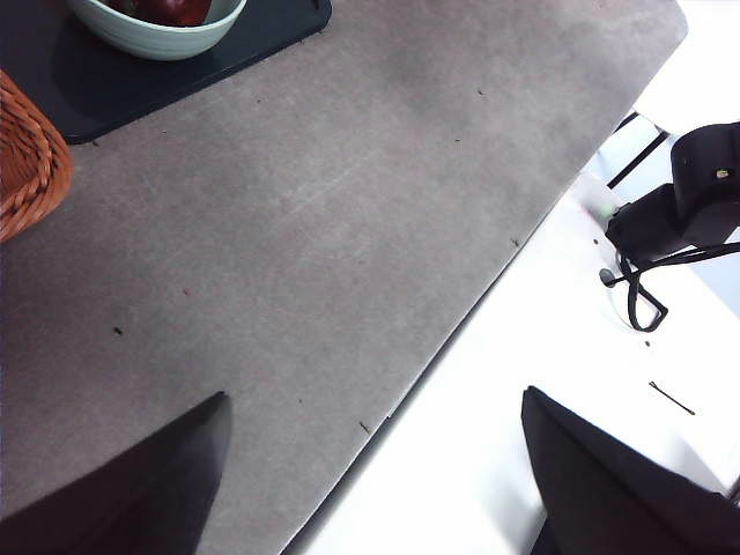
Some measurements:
If this photo were cut into a left photo and a right photo, which one, left or right, would the dark tray near (90, 87) mostly be missing from?
=> right
Which way should the basket near (35, 153) slide to reach the farther side edge of the photo, right or left?
=> right
